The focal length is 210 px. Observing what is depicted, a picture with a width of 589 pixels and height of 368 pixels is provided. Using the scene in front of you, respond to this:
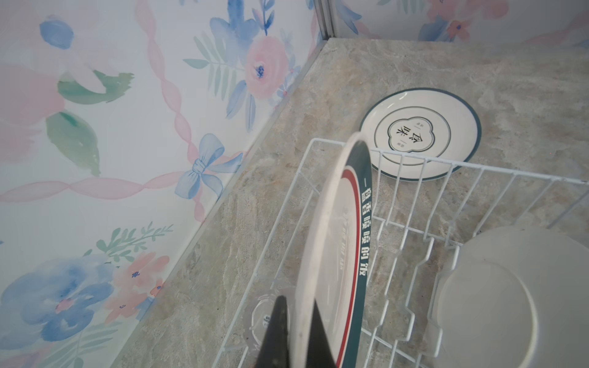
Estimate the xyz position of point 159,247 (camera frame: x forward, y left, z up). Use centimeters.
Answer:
(44.0, 27.8, -11.7)

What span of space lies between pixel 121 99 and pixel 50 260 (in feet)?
0.83

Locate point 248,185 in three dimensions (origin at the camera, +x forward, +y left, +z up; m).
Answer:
(0.473, 0.094, 0.007)

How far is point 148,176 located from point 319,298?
1.246 ft

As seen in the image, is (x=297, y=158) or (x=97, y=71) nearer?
(x=97, y=71)

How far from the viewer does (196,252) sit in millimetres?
454

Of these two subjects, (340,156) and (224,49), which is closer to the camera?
(340,156)

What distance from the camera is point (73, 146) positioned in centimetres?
29.1

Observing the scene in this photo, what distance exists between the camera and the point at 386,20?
51.1 cm

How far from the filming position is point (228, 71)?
42.8cm

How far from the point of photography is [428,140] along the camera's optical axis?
1.138 feet

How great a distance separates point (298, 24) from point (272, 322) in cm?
63.3

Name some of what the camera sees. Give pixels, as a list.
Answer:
- clear tumbler (264, 318)

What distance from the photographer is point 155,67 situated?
1.094ft

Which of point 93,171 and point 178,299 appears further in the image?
point 178,299

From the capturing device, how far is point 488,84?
362mm

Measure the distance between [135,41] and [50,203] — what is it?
250mm

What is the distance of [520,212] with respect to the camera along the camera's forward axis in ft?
0.92
